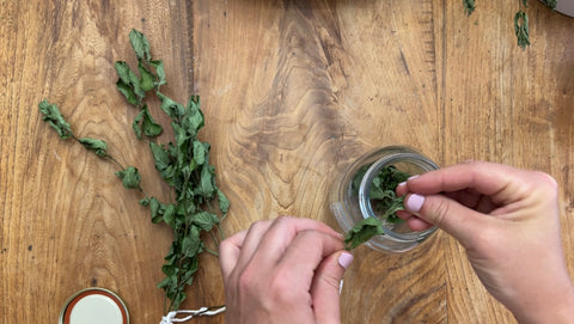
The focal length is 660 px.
need width of the dried mint sprig at pixel (170,164)
Options: 4.4 centimetres | 8.4 centimetres
8.4 centimetres
For the jar rim, is its width over 10 centimetres?
Options: Yes | No
No
Tell me the actual length of the dried mint sprig at pixel (170,164).
Options: 24.7 centimetres | 149.9 centimetres | 45.1 centimetres | 82.2 centimetres
24.7 centimetres
What's the overall length of the green leaf at pixel (55,118)?
Options: 4.2 centimetres | 5.9 centimetres
4.2 centimetres
